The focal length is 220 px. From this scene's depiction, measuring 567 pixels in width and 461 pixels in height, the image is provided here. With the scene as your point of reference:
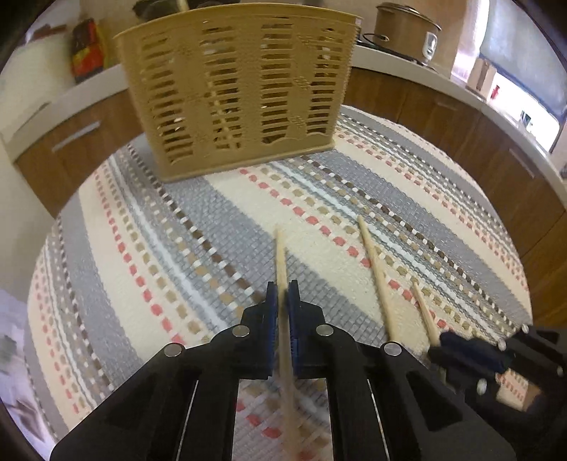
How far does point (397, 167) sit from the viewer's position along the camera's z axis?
0.683 ft

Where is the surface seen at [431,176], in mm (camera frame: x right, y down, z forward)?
(175, -69, 208)

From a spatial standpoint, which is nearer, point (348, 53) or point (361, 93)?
point (348, 53)

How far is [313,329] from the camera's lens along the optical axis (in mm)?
80

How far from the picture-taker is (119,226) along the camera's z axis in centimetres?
15.1

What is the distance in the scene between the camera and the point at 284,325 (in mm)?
116

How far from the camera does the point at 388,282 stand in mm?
137

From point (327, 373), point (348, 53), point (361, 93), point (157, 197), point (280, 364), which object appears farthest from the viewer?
point (361, 93)

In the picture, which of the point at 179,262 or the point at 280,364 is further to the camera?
the point at 179,262

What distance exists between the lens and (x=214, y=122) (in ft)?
0.491

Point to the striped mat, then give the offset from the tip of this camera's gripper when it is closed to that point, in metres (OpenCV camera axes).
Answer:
(142, 270), offset (-0.101, -0.010, 0.002)

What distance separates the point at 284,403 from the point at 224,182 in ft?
0.560

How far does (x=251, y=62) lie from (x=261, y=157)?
92 millimetres

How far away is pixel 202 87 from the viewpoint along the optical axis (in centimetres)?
12.1

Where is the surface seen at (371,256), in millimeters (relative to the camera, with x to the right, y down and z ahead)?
(63, 15, 145)

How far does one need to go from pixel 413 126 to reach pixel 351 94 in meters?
0.276

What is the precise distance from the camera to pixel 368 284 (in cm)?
13.6

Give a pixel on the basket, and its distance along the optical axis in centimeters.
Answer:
(234, 89), 13.1 centimeters
